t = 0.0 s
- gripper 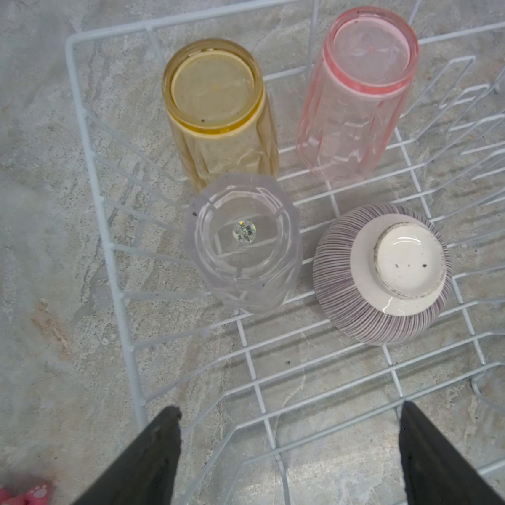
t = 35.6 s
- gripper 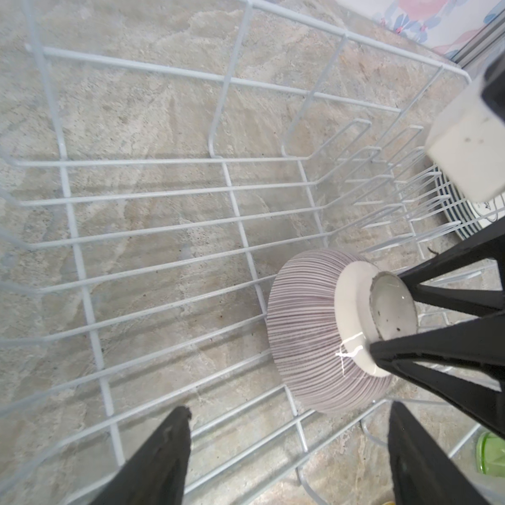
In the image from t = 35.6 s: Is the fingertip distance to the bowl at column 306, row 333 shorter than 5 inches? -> yes
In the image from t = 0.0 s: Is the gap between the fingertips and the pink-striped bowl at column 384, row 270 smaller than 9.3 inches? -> yes
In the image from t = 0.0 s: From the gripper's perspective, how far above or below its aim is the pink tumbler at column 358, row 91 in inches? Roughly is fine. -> 4 inches up in the tool frame.
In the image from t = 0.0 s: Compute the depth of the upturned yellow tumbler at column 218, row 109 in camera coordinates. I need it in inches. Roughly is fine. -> Somewhere near 7 inches.
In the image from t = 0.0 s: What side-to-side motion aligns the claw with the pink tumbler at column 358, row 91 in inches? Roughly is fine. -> Something like 2 inches right.
